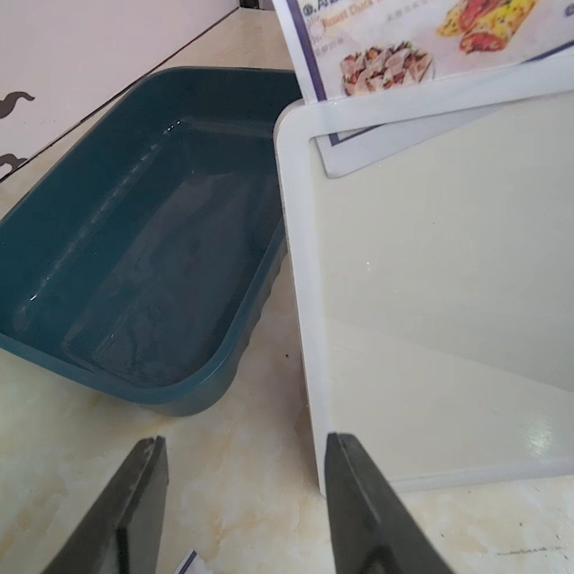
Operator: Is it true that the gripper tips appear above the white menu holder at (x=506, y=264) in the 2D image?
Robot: no
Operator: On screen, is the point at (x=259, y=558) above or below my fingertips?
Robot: below
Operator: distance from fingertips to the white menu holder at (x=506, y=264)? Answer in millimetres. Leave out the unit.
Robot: 118
